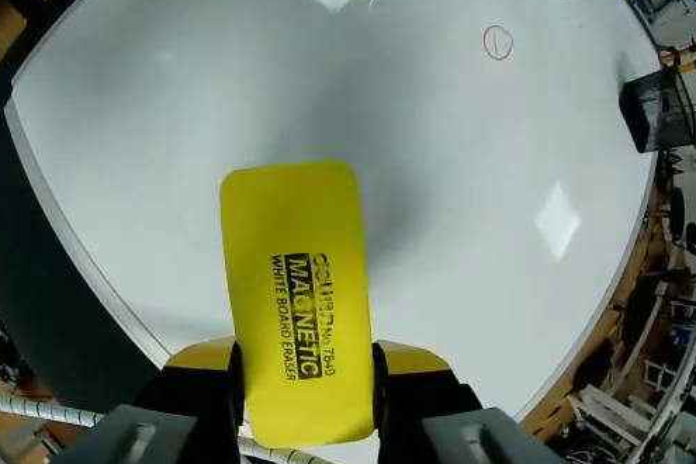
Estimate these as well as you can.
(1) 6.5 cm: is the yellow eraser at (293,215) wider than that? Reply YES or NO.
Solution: NO
